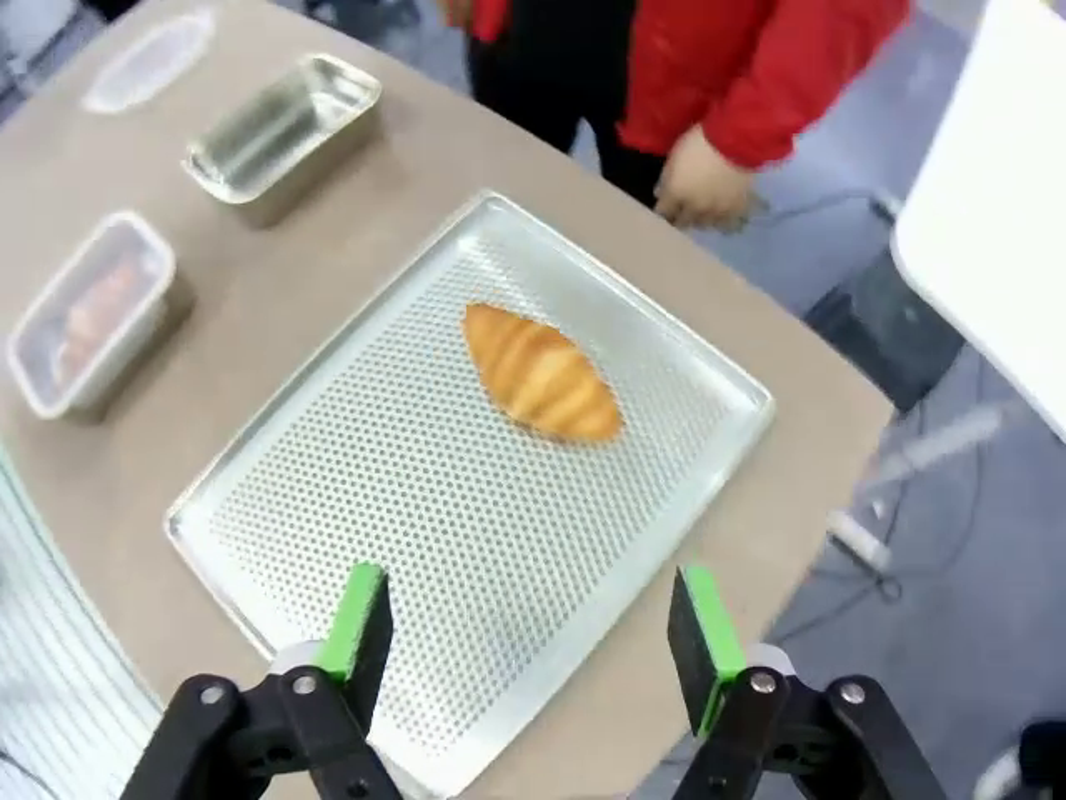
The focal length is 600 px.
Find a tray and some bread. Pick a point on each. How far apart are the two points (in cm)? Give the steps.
Tray: at (417, 532), depth ≈ 43.3 cm
Bread: at (543, 375), depth ≈ 42.1 cm
Difference in the image plane ≈ 14.7 cm
Depth difference = 43.3 - 42.1 = 1.2 cm
Total distance = sqrt(difference in the image plane^2 + depth difference^2) = sqrt(14.7^2 + 1.2^2) = 14.7 cm
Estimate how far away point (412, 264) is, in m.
0.492
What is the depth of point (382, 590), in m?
0.128
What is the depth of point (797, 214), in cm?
159.9
